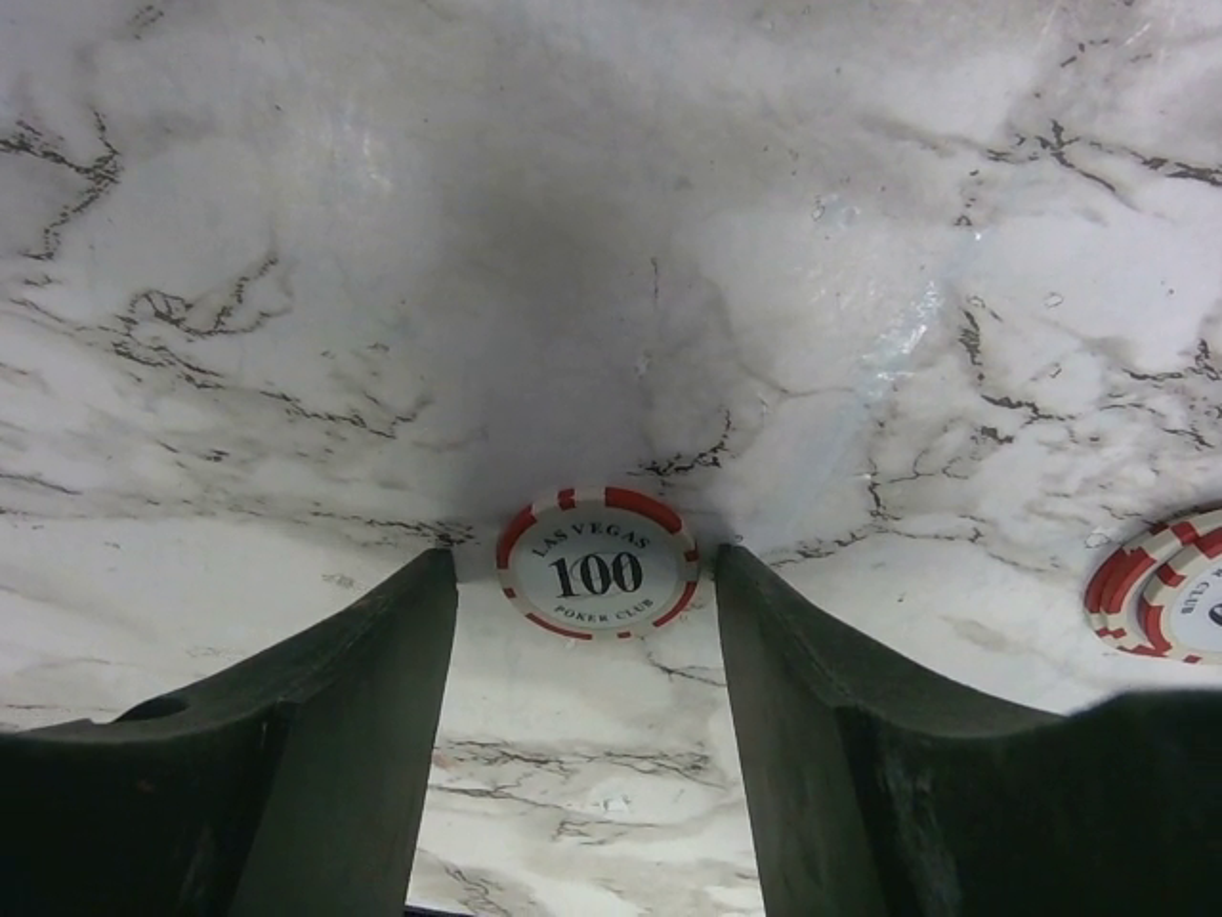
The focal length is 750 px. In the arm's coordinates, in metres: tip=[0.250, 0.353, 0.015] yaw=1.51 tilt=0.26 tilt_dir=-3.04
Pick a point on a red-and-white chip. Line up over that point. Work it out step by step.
Red-and-white chip: pixel (596, 562)
Spot straight below the gripper: (585, 561)
Error right in the picture ≈ 0.002 m
Error up in the picture ≈ -0.001 m
Picture right, in the arm's axes = (cos(yaw), sin(yaw)) = (cos(1.51), sin(1.51)) = (0.061, 0.998)
Picture up, in the arm's axes = (-sin(yaw), cos(yaw)) = (-0.998, 0.061)
Move = error right × picture right + error up × picture up = 0.002 × (0.061, 0.998) + (-0.001) × (-0.998, 0.061) = (0.001, 0.002) m
Goal = tip + move = (0.250, 0.353) + (0.001, 0.002) = (0.251, 0.355) m
Distance to move = √(0.001² + 0.002²) = 0.002 m
Lined up before moving (within 0.02 m)? 0.002 < 0.02, so yes
